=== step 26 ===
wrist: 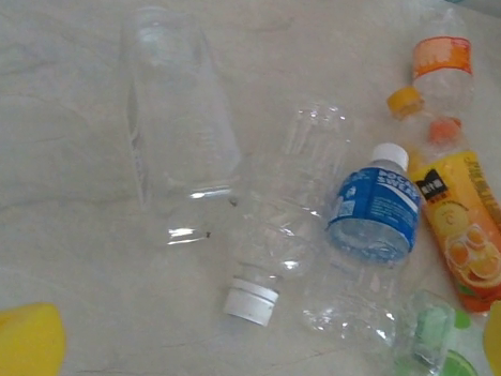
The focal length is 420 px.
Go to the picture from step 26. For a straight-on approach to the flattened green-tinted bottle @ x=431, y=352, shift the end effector 10 cm to the right and 15 cm down.
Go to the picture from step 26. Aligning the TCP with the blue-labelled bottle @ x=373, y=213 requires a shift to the right.
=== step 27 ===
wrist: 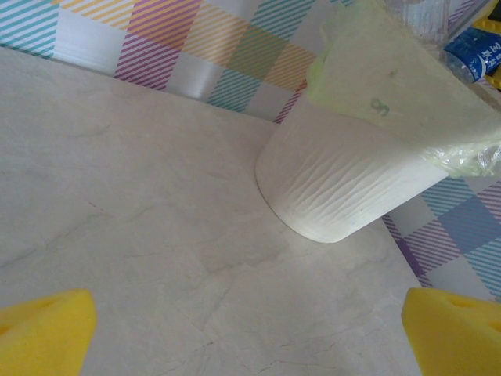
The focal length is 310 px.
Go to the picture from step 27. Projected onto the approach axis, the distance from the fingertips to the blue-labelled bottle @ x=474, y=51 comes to 33 cm.
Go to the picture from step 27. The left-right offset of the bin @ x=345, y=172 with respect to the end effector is 13 cm to the right.
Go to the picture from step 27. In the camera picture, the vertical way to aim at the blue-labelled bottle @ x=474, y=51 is up.
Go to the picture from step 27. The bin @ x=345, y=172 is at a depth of 40 cm.
